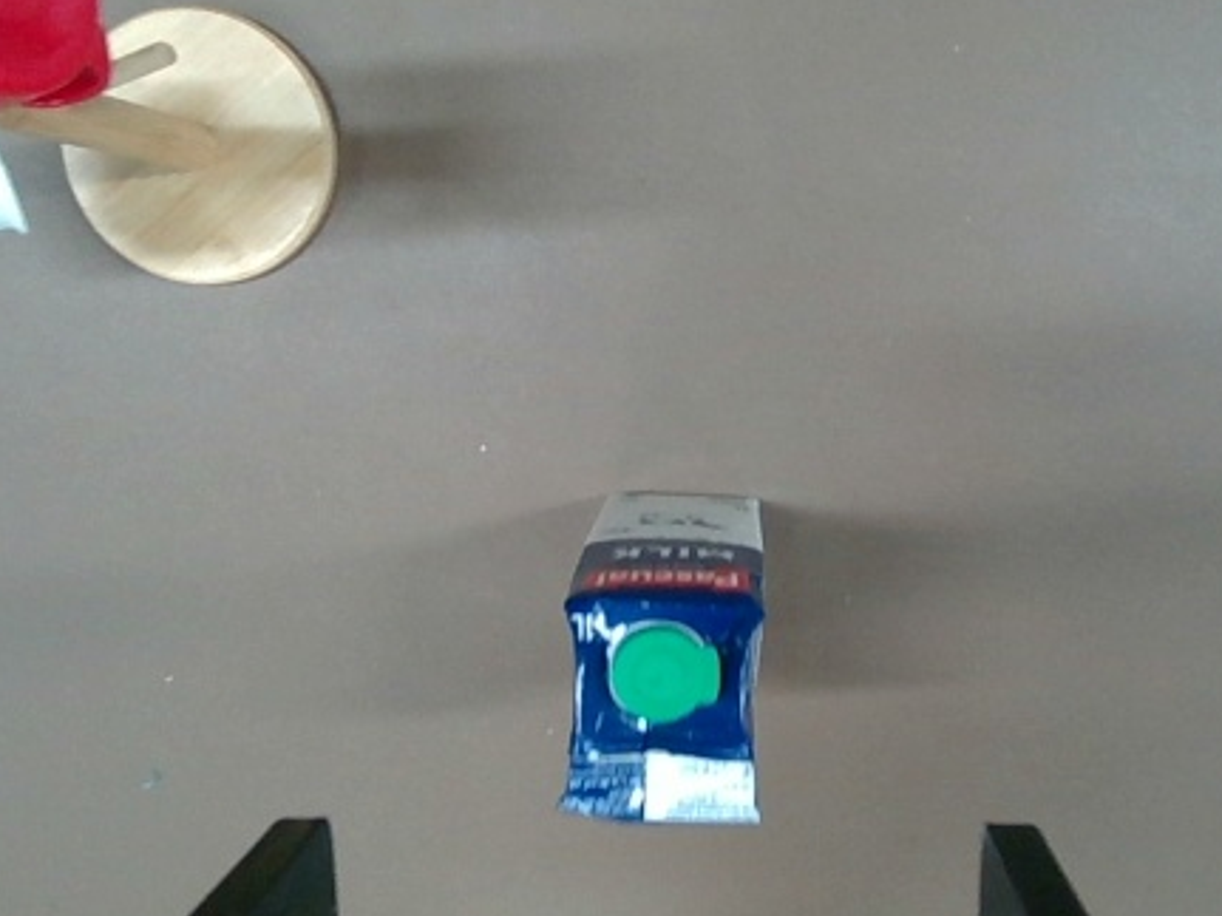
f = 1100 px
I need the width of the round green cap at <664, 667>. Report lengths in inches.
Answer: 1.4 in
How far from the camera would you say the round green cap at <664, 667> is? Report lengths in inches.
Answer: 14.2 in
